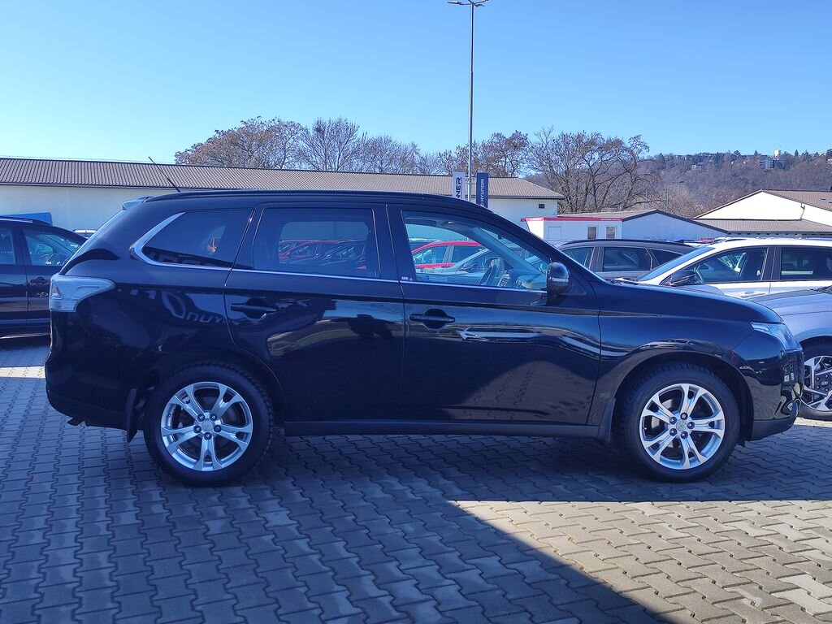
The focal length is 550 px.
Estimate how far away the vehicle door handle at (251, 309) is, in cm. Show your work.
Edge pixels: (230, 307), (276, 313)
Physical size ~ 24.4 cm
Apparent size = sqrt((276 - 230)**2 + (313 - 307)**2) = 46 px
Depth = focal length * physical size / apparent size = 550 * 24.4 / 46 = 291.7 cm
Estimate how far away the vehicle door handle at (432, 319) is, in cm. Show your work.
Edge pixels: (409, 319), (455, 319)
Physical size ~ 24.8 cm
Apparent size = 455 - 409 = 46 px
Depth = focal length * physical size / apparent size = 550 * 24.8 / 46 = 296.5 cm
